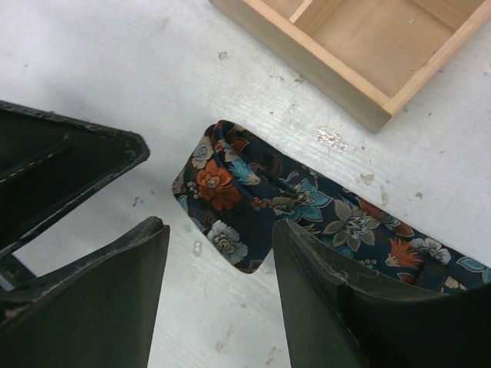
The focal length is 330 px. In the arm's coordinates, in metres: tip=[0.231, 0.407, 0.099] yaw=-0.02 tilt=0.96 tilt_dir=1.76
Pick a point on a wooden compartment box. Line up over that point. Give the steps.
Wooden compartment box: at (367, 47)
Where the gripper would land: (238, 220)
Error right in the picture ≈ 0.075 m
Error up in the picture ≈ 0.112 m
Picture right, in the arm's axes = (cos(yaw), sin(yaw)) = (cos(-0.02), sin(-0.02)) = (1.000, -0.020)
Picture up, in the arm's axes = (-sin(yaw), cos(yaw)) = (0.020, 1.000)
Move = error right * picture right + error up * picture up = 0.075 * (1.000, -0.020) + 0.112 * (0.020, 1.000) = (0.077, 0.111) m
New position = tip + move = (0.231, 0.407) + (0.077, 0.111) = (0.308, 0.518) m
Length of the move = sqrt(0.077^2 + 0.111^2) = 0.135 m
Lined up before the move (within 0.02 m)? 0.135 >= 0.02, so no
